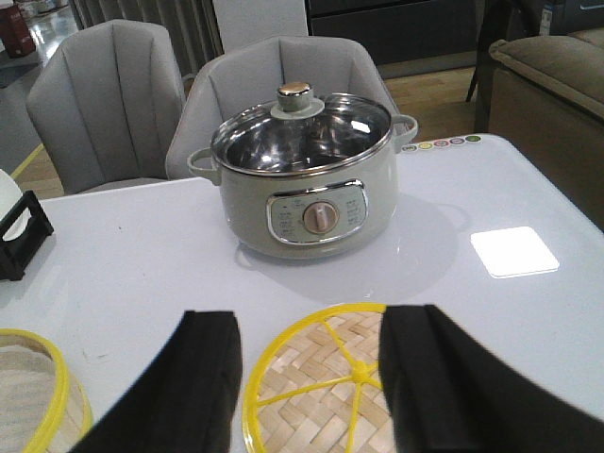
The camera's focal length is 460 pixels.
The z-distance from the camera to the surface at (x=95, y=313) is 58.2 cm.
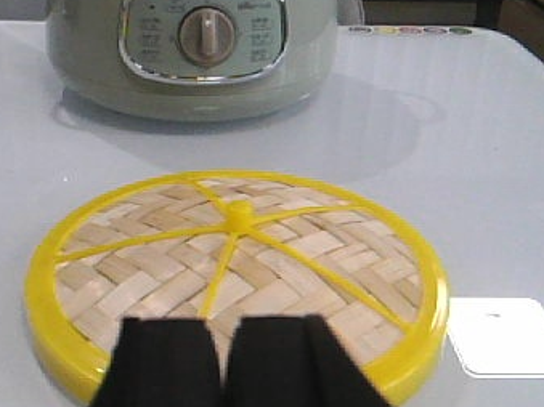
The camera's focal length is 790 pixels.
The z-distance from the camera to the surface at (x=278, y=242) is 40.9 cm.
